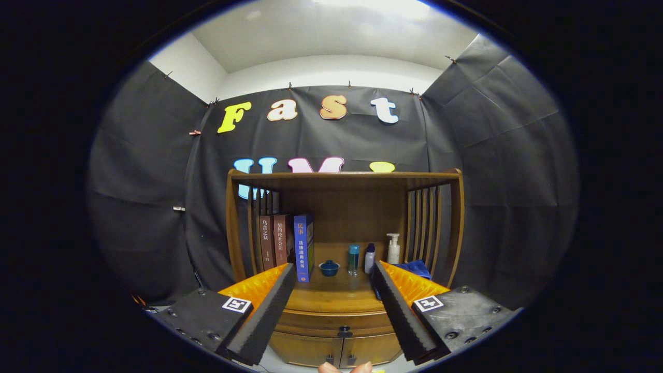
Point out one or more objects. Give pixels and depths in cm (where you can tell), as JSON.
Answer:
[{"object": "pump bottle", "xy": [393, 248], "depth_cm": 55.1}, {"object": "small dark knob", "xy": [344, 328]}, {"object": "blue cloth", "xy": [417, 268], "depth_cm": 43.3}, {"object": "white bottle", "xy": [369, 258], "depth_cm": 56.2}, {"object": "countertop", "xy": [336, 296], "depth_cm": 40.2}, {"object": "small blue bowl", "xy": [329, 268], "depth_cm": 53.9}]

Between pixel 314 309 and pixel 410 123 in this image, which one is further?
pixel 410 123

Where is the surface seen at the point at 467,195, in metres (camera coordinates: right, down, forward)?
(0.771, 0.014, 0.769)

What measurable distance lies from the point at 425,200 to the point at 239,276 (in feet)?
1.983

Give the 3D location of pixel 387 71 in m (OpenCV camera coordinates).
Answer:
(0.587, -1.576, 1.361)

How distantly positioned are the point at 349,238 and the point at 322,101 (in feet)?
3.924

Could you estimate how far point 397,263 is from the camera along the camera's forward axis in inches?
20.97

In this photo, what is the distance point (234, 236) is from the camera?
1.098 feet

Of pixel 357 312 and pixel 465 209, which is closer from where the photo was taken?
pixel 357 312

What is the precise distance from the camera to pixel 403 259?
1.996 feet

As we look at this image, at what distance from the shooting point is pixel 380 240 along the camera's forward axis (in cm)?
64.6

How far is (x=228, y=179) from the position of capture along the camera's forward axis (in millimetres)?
343

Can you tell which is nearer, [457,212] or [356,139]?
[457,212]

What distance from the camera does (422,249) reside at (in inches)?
19.13

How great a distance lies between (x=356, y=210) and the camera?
67.1 cm

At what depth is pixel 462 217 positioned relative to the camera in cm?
32.0

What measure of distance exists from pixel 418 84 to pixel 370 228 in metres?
1.858

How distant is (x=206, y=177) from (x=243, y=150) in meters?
0.381
